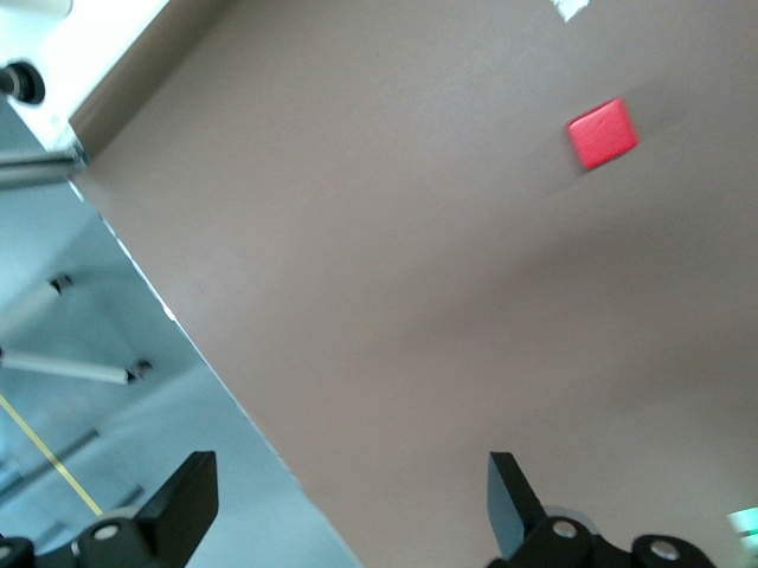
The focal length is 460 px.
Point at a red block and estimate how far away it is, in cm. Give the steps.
Pixel: (602, 133)
Edges: (591, 110), (614, 156)
Apparent size = √((614 - 591)² + (156 - 110)²) = 51 px
True size ≈ 5.0 cm
Distance from the camera = focal length · true size / apparent size = 460 · 5.0 / 51 = 45.1 cm
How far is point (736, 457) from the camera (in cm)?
55.5
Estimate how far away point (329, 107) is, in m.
0.545
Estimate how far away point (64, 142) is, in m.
0.601
